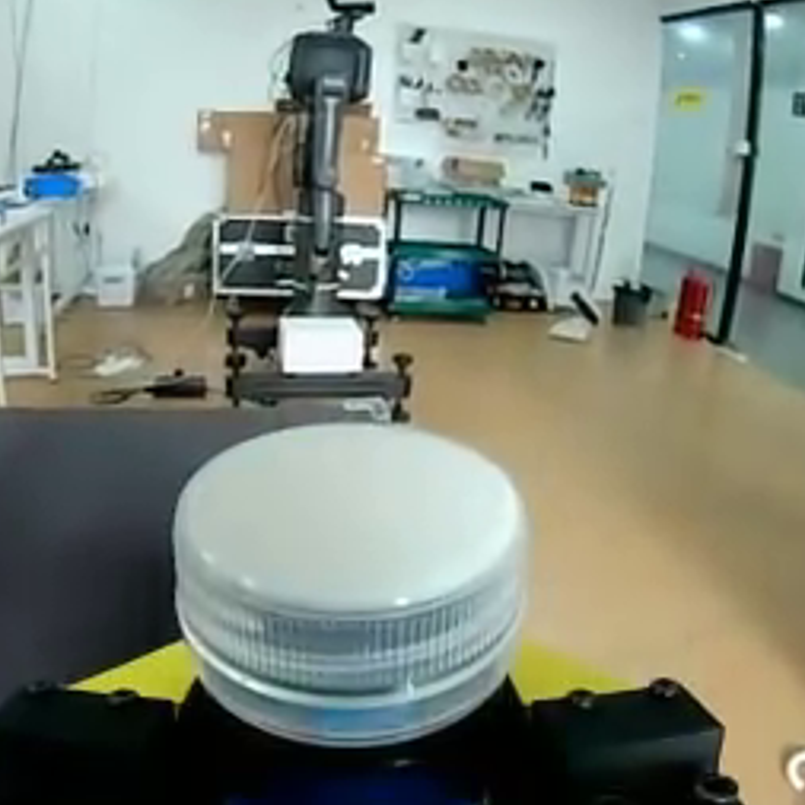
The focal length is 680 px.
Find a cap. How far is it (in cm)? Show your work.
Pixel: (345, 552)
Opposite edges: (179, 585), (523, 585)
Span in the image = 523 - 179 = 344 px
Physical span: about 4.2 cm
Distance = focal length * physical span / span in the image = 680 * 4.2 / 344 = 8.3 cm
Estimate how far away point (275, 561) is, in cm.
7.4
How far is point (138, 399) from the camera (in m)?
2.541
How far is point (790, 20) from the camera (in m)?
3.088
